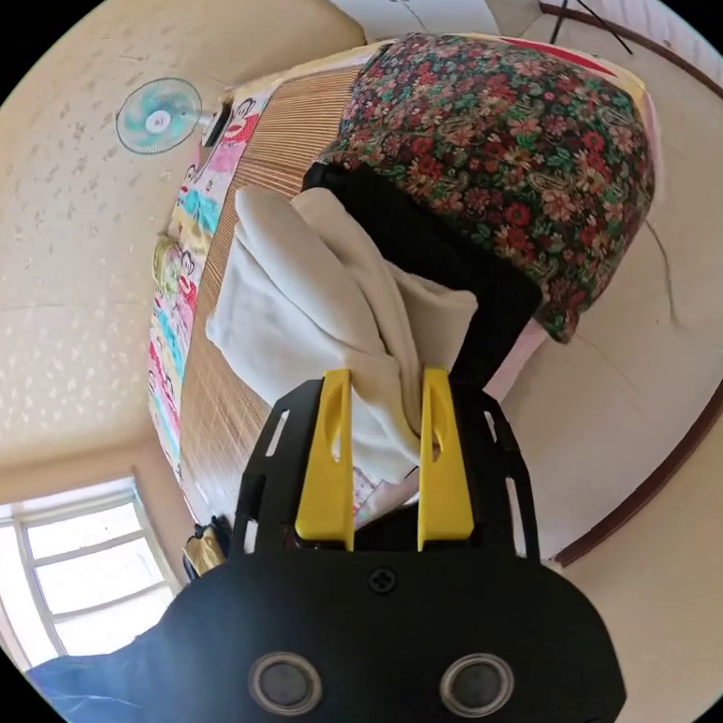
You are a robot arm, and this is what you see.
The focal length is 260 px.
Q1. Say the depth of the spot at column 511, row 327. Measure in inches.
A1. About 7.8 in from the camera.

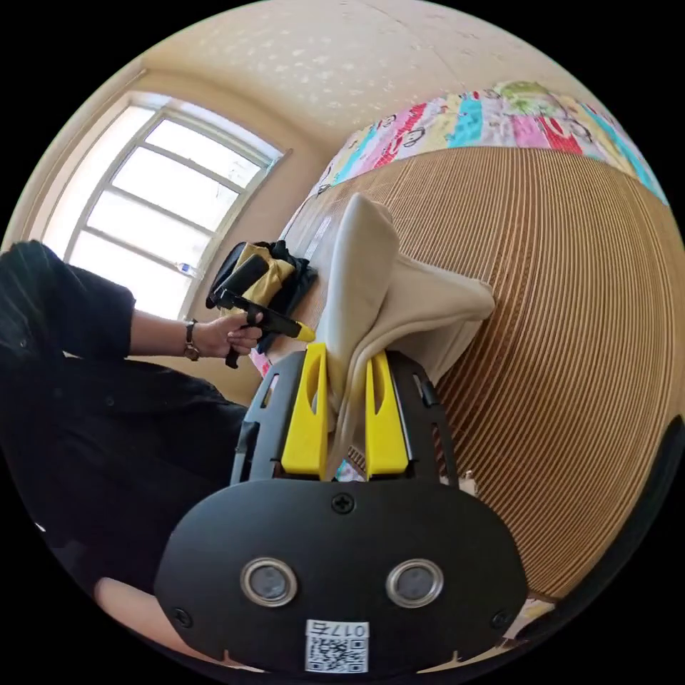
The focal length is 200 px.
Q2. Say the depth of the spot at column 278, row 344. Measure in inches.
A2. About 20.4 in from the camera.

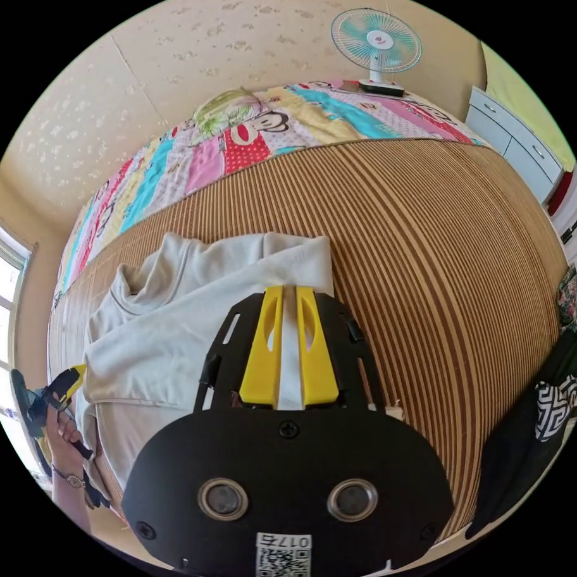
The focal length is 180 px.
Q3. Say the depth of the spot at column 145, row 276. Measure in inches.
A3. About 8.2 in from the camera.

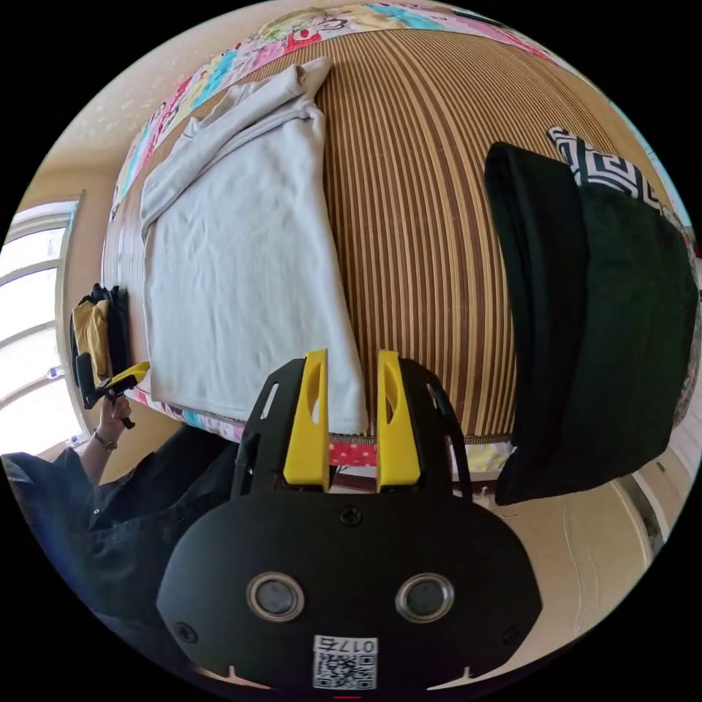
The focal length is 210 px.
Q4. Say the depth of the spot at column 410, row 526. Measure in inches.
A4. About 1.6 in from the camera.

